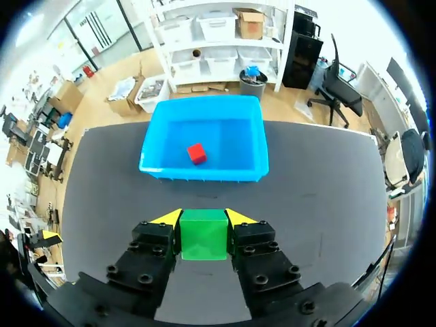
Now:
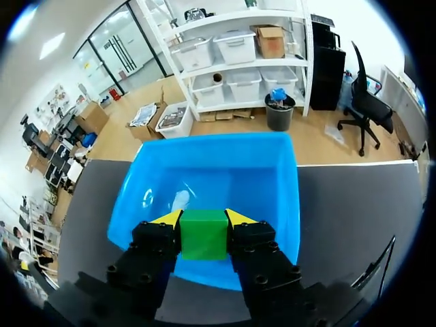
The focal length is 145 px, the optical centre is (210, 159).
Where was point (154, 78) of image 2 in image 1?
[129, 52]
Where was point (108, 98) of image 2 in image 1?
[81, 76]
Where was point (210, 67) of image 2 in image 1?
[190, 43]
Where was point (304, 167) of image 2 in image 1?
[271, 121]
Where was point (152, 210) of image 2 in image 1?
[164, 153]
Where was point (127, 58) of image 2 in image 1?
[102, 34]
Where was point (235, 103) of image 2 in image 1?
[211, 77]
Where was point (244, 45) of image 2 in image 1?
[225, 26]
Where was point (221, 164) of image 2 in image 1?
[213, 117]
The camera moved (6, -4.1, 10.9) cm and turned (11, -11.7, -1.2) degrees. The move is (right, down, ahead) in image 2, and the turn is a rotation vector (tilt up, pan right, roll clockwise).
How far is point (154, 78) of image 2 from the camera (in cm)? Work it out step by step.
Same point in image 1: (129, 52)
Lens distortion: too large to triangulate
Estimated depth ≈ 290.5 cm
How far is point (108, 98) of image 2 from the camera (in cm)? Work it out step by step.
Same point in image 1: (81, 76)
Lens distortion: too large to triangulate
Estimated depth ≈ 316.8 cm
